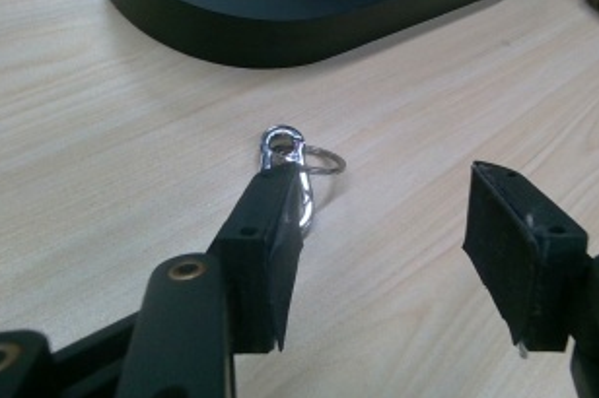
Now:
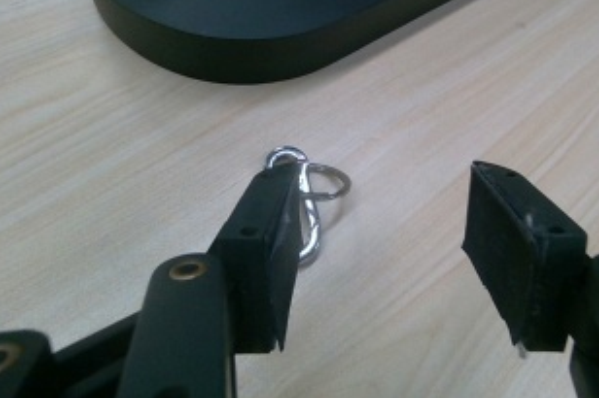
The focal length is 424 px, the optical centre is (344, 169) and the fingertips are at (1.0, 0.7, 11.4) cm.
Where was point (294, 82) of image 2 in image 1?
[292, 71]
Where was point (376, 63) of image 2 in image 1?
[371, 61]
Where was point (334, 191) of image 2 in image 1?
[328, 170]
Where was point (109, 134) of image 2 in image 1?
[104, 101]
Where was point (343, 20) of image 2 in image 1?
[344, 13]
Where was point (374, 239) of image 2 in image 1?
[365, 221]
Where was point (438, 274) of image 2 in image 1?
[426, 259]
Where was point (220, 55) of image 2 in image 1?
[224, 33]
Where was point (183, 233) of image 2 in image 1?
[175, 200]
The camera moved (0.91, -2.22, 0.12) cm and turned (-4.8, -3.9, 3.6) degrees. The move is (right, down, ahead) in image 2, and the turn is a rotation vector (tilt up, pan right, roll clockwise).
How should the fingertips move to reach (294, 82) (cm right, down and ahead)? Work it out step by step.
In image 1: (292, 71)
Lens distortion: small
Without the rotation = (292, 71) rotated by (4.8, 3.9, -3.6) degrees = (313, 36)
Disparity in y = 36 − 82 = -46 px
Pixels from centre = 36 − 169 = -133 px
Depth = (focal length × move down − pixels from centre × move ahead) / disparity = (424 × (-2.22) − (-133) × 0.12) / (-46) = (-941.28 − (-15.96)) / (-46) = -925.32 / (-46) = 20.1 cm
Right of the camera = (x − centre x) × depth / focal length = (294 − 344) × 20.1 / 424 = -2.4 cm
Down from the camera = (y − centre y) × depth / focal length = (82 − 169) × 20.1 / 424 = -4.1 cm
Offset = (right, down, depth) − fingertips = (-2.4, -4.1, 20.1) − (1.0, 0.7, 11.4) = (-3.4, -4.8, 8.7) cm
Is that point where the fingertips would close? no
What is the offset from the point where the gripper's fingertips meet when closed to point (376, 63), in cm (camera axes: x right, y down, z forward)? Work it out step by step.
In image 1: (371, 61)
Lens distortion: small
Without the rotation = (371, 61) rotated by (4.8, 3.9, -3.6) degrees = (393, 19)
Disparity in y = 19 − 63 = -44 px
Pixels from centre = 19 − 169 = -150 px
Depth = (focal length × move down − pixels from centre × move ahead) / disparity = (424 × (-2.22) − (-150) × 0.12) / (-44) = (-941.28 − (-18)) / (-44) = -923.28 / (-44) = 21.0 cm
Right of the camera = (x − centre x) × depth / focal length = (376 − 344) × 21.0 / 424 = 1.6 cm
Down from the camera = (y − centre y) × depth / focal length = (63 − 169) × 21.0 / 424 = -5.2 cm
Offset = (right, down, depth) − fingertips = (1.6, -5.2, 21.0) − (1.0, 0.7, 11.4) = (0.6, -5.9, 9.6) cm
Is that point where the fingertips would close? no
